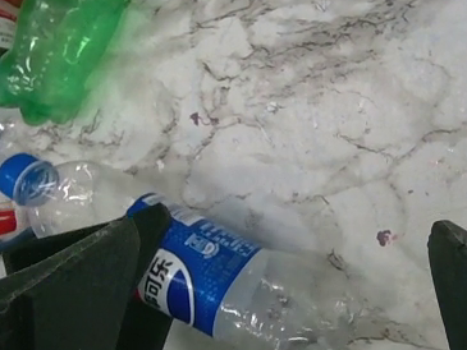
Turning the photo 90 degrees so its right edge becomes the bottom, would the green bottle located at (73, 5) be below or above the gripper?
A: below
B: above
B
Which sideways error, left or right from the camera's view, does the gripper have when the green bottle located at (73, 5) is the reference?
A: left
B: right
B
